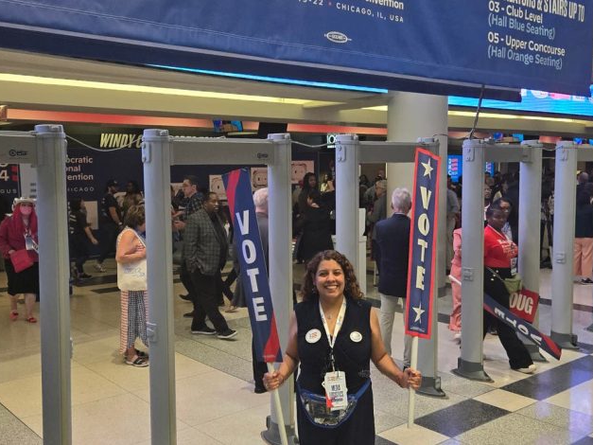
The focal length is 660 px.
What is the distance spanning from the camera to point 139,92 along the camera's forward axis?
30.8 ft

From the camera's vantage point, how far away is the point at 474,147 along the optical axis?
215 inches

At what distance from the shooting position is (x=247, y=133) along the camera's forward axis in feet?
49.3

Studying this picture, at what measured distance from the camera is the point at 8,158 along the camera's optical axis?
9.45 ft

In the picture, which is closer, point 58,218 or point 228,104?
point 58,218

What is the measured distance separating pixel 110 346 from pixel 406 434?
11.2ft

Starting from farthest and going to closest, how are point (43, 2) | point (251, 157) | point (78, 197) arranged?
point (78, 197), point (251, 157), point (43, 2)

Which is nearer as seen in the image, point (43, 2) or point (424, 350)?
point (43, 2)

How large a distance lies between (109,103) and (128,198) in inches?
74.4

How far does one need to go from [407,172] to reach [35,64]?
15.5 ft

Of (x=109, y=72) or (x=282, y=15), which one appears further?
(x=109, y=72)

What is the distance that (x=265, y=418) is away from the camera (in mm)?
4794

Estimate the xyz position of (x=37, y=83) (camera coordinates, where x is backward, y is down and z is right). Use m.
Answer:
(-8.33, -1.75, -3.27)

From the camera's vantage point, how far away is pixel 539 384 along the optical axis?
551 centimetres

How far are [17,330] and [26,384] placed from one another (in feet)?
6.50

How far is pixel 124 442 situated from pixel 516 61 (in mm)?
3608

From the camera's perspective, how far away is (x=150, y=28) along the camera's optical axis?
2.69 m

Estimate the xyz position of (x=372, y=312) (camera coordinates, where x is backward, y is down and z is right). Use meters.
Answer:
(-3.12, 0.42, 0.35)

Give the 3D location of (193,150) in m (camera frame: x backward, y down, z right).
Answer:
(-3.66, -0.40, -0.57)

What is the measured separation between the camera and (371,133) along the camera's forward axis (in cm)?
1615

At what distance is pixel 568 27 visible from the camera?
4.78m

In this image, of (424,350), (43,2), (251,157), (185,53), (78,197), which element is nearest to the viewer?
(43,2)

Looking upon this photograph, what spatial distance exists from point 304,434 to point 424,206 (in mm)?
1840
